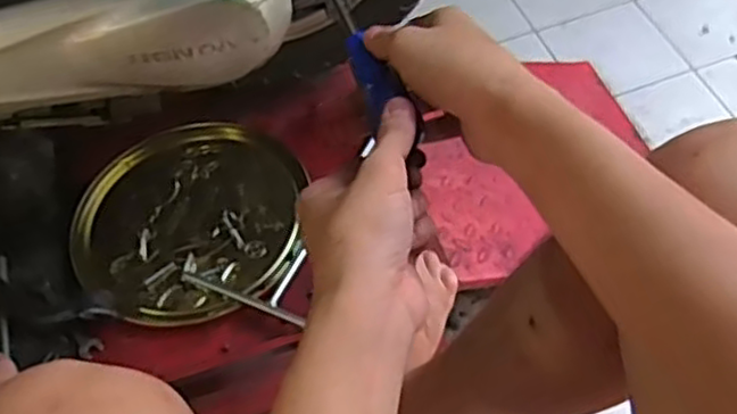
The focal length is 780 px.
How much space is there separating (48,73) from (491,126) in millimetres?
405

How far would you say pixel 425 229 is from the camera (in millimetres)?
418

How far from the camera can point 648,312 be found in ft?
1.13

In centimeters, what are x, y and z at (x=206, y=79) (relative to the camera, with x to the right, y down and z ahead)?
(-13.9, -11.0, 67.1)

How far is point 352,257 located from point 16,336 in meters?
0.57

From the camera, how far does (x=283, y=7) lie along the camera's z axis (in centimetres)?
67.5

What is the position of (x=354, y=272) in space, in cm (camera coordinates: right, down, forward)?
(-0.6, 3.0, 35.5)

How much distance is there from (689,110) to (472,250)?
1.740ft

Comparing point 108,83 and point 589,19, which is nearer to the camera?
point 108,83

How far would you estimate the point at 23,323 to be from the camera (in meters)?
0.81

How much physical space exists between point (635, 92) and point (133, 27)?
3.201 feet

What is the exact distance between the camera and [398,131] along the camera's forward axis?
0.41 meters

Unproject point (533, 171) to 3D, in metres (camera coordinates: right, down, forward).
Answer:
(0.082, -0.018, 0.387)

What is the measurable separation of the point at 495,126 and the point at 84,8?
372 mm

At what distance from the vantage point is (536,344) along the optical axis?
518 millimetres

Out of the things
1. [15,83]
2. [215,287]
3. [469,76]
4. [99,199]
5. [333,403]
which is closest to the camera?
[333,403]

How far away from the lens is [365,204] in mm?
372

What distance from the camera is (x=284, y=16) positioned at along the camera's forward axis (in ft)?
2.24

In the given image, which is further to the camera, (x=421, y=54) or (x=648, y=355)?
(x=421, y=54)

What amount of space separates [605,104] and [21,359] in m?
0.98

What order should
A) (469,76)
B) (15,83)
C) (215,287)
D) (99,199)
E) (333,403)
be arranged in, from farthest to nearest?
(99,199) → (215,287) → (15,83) → (469,76) → (333,403)

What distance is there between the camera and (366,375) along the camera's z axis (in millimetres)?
341

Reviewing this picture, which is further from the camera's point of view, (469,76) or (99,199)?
(99,199)
